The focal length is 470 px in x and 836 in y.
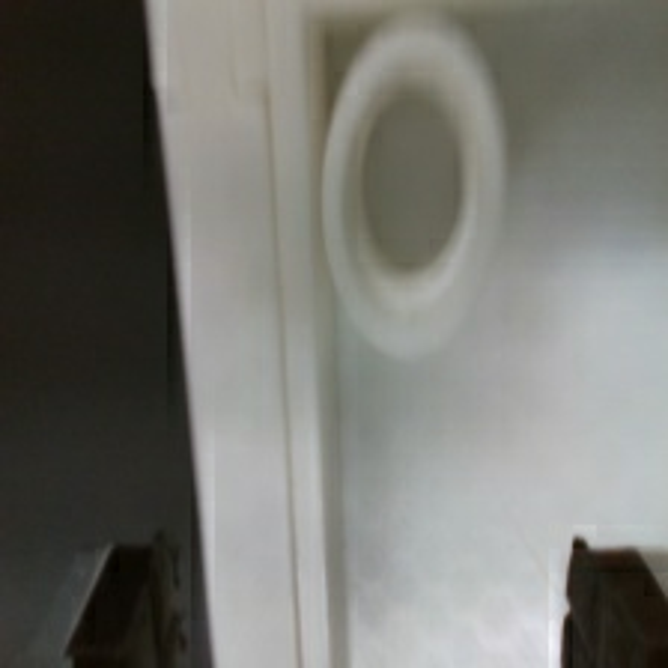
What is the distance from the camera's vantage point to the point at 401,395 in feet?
0.39

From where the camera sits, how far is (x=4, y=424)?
0.450ft

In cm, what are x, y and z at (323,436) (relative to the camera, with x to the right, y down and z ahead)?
(-0.3, 1.3, 10.1)

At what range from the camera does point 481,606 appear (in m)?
0.13

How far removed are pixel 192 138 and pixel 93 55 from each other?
46 millimetres

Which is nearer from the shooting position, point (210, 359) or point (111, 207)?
point (210, 359)

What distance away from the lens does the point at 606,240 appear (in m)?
0.11

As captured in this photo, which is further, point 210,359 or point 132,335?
point 132,335

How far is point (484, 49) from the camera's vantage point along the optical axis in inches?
4.00

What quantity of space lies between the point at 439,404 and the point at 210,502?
56 millimetres

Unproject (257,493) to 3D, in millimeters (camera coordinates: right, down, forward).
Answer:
(-17, 19, 98)

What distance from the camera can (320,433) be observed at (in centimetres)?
9.7

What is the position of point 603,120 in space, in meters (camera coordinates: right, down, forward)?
(0.057, -0.025, 0.101)

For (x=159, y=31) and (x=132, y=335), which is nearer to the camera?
(x=159, y=31)

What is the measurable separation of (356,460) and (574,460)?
0.05m

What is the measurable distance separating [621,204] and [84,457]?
0.469ft

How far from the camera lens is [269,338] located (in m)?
0.09

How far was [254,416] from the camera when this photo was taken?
9.5cm

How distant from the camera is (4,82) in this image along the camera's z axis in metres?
0.12

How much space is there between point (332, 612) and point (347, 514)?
2.2 centimetres

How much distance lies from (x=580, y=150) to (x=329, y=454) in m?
0.07
